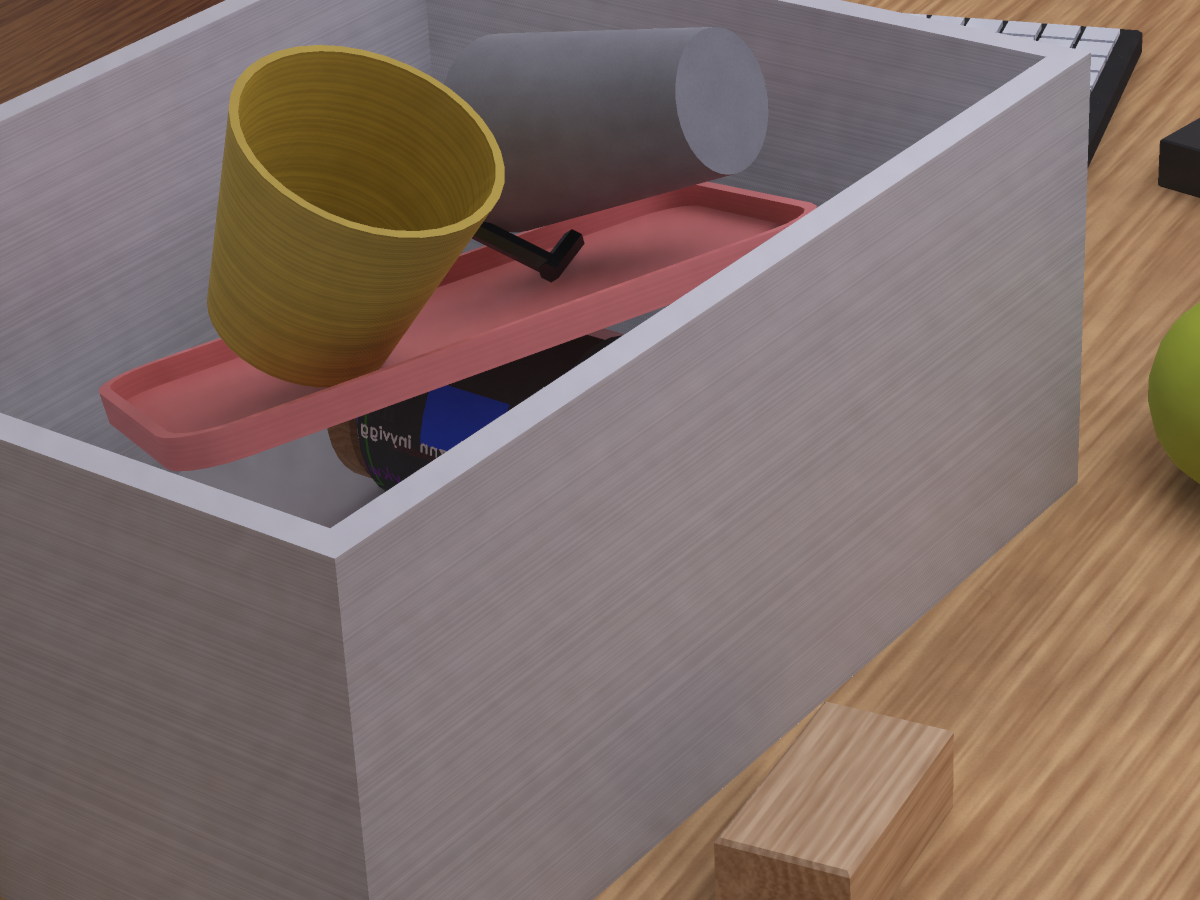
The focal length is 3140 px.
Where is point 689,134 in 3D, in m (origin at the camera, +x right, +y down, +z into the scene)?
(0.029, -0.102, 1.020)

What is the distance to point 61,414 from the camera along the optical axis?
113.3 centimetres

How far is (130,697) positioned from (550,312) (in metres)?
0.199

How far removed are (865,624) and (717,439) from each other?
0.448 feet

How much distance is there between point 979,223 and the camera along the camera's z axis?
3.432 feet

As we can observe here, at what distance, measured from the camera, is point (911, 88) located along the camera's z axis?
1.119 metres

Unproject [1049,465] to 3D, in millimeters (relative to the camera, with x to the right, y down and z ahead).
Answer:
(163, 6, 1139)

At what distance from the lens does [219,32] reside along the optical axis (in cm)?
115.0

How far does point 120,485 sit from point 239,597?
46 millimetres

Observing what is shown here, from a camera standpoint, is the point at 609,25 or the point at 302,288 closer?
the point at 302,288

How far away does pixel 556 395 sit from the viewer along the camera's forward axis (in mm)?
877

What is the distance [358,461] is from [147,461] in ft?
0.289

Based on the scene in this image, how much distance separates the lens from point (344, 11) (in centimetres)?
120.4

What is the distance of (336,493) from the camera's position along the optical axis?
1175mm

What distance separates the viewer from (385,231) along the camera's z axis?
948 mm

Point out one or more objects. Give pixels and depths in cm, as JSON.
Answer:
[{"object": "tray", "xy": [454, 327], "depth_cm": 105.7}, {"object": "block", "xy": [839, 811], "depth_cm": 93.5}]

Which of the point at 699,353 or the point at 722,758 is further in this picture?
the point at 722,758

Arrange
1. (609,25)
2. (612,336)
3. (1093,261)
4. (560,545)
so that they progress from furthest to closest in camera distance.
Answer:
(1093,261)
(609,25)
(612,336)
(560,545)
